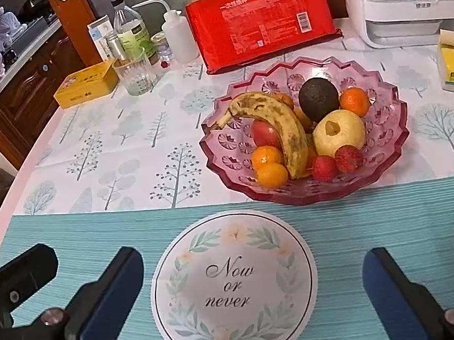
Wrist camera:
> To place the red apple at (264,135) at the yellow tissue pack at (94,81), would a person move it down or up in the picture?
Up.
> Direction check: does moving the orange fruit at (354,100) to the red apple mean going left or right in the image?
Left.
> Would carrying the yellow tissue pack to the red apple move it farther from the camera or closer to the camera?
Closer.
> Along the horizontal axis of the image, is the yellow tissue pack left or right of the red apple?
Left.
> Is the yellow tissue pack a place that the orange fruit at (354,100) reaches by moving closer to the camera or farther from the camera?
Farther.
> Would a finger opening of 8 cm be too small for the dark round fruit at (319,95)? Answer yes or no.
No.
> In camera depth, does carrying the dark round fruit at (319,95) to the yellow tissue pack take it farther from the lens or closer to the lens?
Farther.
